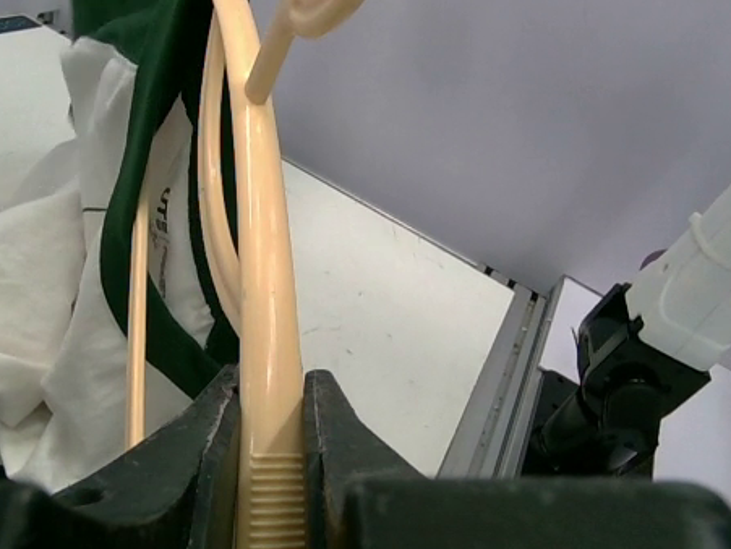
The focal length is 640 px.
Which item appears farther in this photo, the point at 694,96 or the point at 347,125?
the point at 347,125

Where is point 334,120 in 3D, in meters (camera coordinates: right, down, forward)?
(-0.038, -0.184, 0.776)

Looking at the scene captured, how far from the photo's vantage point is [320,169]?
2.651 feet

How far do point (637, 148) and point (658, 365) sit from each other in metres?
0.33

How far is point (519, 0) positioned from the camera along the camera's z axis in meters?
0.66

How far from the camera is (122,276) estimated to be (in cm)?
22.6

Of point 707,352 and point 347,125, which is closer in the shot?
point 707,352

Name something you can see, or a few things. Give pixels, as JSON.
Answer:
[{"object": "light wooden hanger", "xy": [266, 319]}]

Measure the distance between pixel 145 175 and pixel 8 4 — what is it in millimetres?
726

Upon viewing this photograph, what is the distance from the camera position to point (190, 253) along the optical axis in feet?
0.78

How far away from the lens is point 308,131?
79.3 centimetres

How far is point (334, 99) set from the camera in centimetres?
76.5

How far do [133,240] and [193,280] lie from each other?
0.094ft

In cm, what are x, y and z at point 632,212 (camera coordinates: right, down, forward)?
(28.3, -6.5, 71.1)

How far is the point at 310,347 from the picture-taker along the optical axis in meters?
0.52

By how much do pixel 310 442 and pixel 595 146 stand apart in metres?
0.67

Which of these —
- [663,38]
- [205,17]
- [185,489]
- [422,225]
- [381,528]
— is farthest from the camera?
[422,225]

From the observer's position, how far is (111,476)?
3.12 inches
